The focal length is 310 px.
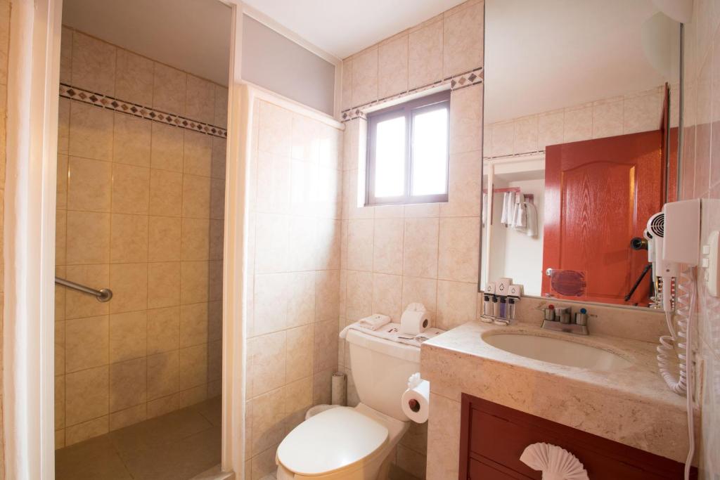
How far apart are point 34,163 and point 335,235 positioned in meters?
1.29

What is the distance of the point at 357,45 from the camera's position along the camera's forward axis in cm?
181

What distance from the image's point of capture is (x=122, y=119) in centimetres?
189

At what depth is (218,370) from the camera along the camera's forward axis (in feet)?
7.70

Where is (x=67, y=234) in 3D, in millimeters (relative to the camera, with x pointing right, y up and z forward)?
(-1611, 31, 1716)

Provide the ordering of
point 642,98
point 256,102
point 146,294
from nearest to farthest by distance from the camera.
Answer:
point 642,98 < point 256,102 < point 146,294

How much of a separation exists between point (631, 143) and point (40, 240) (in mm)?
1973

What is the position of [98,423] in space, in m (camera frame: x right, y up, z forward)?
(-1.53, -1.07, 1.82)

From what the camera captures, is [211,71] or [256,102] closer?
[256,102]

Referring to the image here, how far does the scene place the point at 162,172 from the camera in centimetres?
204

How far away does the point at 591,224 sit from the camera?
1151 millimetres

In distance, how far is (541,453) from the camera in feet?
2.64

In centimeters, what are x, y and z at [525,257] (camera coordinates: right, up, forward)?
(68, -7, 129)

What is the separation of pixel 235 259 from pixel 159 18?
4.40ft

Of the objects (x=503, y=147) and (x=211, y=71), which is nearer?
(x=503, y=147)

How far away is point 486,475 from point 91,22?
271 cm

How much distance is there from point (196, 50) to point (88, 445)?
236cm

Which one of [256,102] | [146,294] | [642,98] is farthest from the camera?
[146,294]

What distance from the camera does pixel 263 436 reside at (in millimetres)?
1544

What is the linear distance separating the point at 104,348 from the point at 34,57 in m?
1.58

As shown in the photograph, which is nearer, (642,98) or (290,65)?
(642,98)

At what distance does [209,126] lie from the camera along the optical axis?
2.28 metres

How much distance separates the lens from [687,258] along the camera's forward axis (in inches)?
23.7
